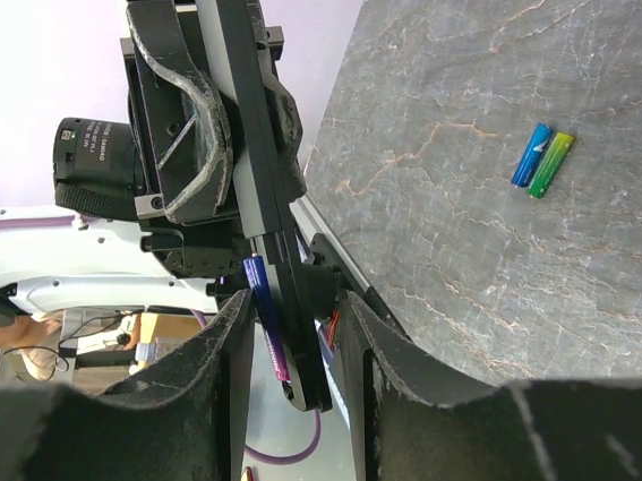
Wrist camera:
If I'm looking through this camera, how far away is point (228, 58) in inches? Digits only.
4.9
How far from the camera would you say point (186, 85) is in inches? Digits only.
5.8
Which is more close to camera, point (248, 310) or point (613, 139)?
point (248, 310)
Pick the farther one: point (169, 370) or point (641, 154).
point (641, 154)
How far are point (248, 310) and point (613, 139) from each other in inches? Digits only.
9.7
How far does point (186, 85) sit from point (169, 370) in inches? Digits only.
4.0
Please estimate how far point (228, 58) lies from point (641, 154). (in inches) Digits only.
9.3
